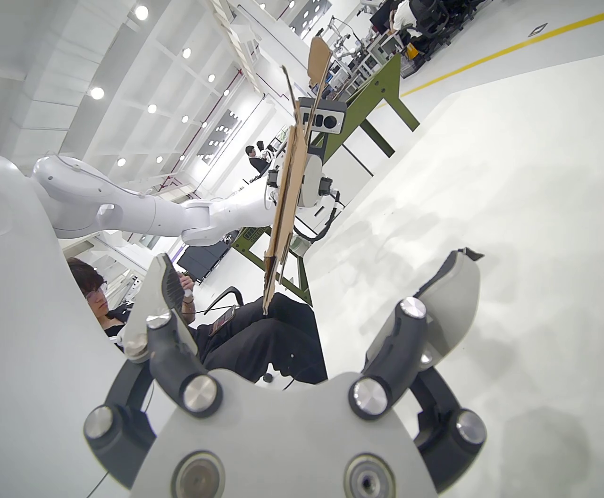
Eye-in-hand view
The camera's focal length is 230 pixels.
In this photo, of the point at (400, 45) and the point at (499, 408), the more distant one is the point at (400, 45).
The direct distance between the point at (358, 261) and the point at (400, 45) works out to 459.3 cm.
The estimated depth of the point at (97, 302) from the camera is 79.5 cm.
